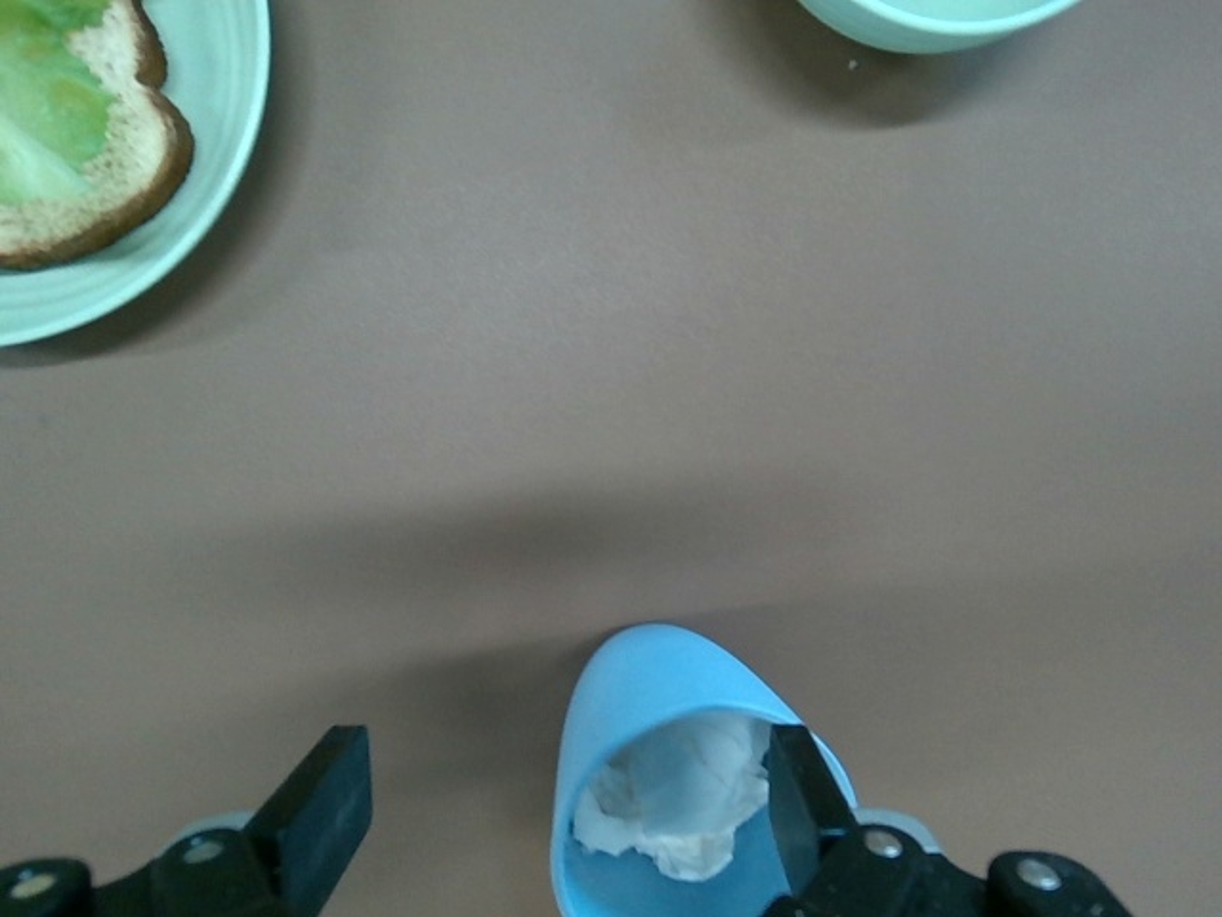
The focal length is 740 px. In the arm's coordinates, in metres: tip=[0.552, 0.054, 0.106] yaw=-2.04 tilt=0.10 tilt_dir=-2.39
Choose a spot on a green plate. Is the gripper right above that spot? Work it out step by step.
Green plate: at (218, 115)
Where the gripper would land: (560, 596)
Error right in the picture ≈ -0.107 m
Error up in the picture ≈ 0.169 m
Picture right, in the arm's axes = (cos(yaw), sin(yaw)) = (cos(-2.04), sin(-2.04)) = (-0.452, -0.892)
Picture up, in the arm's axes = (-sin(yaw), cos(yaw)) = (0.892, -0.452)
Move = error right · picture right + error up · picture up = -0.107 · (-0.452, -0.892) + 0.169 · (0.892, -0.452) = (0.199, 0.019) m
Goal = tip + move = (0.552, 0.054) + (0.199, 0.019) = (0.751, 0.073) m
Length of the move = √(0.199² + 0.019²) = 0.200 m
Lined up (within 0.02 m)? 0.200 ≥ 0.02, so no
